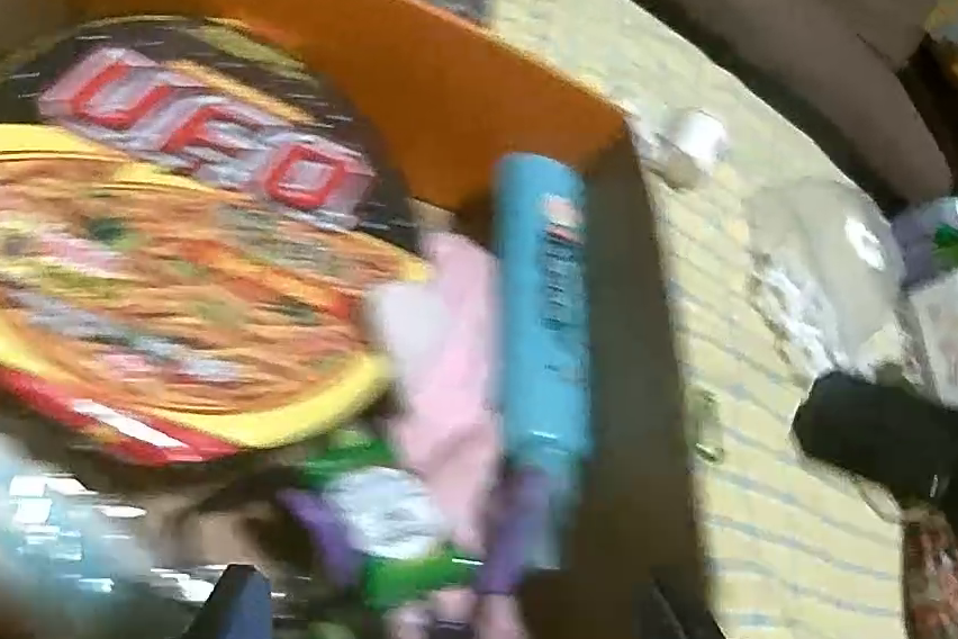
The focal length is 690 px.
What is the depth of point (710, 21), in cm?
98.0
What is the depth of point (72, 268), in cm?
16.1
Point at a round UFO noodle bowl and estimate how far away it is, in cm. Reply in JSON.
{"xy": [156, 233], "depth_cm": 18.1}
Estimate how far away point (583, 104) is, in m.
0.267
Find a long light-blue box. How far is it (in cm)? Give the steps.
Location: (544, 323)
Edge pixels: (495, 374), (591, 378)
Span in the image = sqrt((591 - 495)^2 + (378 - 374)^2) = 96 px
Real span: about 3.6 cm
Depth = focal length * real span / span in the image = 690 * 3.6 / 96 = 25.9 cm
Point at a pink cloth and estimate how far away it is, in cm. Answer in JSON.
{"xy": [449, 345], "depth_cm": 22.8}
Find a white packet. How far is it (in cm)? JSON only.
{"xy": [10, 537], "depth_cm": 14.8}
